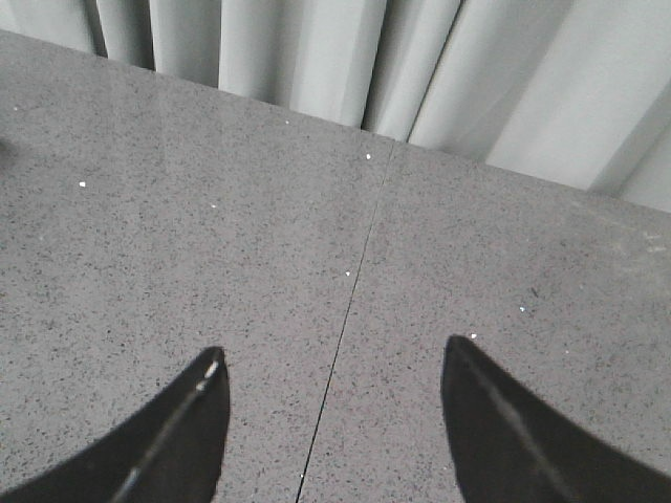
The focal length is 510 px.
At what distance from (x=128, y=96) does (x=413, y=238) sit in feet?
1.22

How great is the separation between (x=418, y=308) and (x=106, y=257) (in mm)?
276

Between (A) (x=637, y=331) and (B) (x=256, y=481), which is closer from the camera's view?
(B) (x=256, y=481)

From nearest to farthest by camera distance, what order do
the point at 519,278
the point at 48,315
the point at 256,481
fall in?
the point at 256,481
the point at 48,315
the point at 519,278

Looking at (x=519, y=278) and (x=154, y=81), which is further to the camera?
(x=154, y=81)

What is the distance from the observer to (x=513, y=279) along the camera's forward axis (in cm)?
50.8

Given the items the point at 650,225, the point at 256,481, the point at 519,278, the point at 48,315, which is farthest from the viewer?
the point at 650,225

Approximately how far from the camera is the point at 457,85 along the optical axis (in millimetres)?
577

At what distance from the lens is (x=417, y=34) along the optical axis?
0.54 meters

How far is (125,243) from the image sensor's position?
46.0 cm

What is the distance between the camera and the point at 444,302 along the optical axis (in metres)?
0.47

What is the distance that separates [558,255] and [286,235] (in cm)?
28.4

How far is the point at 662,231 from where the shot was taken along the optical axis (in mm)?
599

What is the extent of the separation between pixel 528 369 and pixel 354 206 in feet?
0.75

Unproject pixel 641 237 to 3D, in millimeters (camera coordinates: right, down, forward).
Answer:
(347, -2, 585)

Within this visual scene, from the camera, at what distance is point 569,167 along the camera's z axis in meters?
0.63

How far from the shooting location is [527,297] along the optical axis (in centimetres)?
49.5

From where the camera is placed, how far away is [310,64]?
611 millimetres

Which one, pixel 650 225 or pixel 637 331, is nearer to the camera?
pixel 637 331

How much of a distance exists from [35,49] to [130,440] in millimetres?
713

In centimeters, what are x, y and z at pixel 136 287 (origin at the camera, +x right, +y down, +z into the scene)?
(-16.2, 4.0, 42.9)

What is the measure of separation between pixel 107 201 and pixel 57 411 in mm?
209

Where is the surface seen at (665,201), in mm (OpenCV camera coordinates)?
(417, -47, 652)
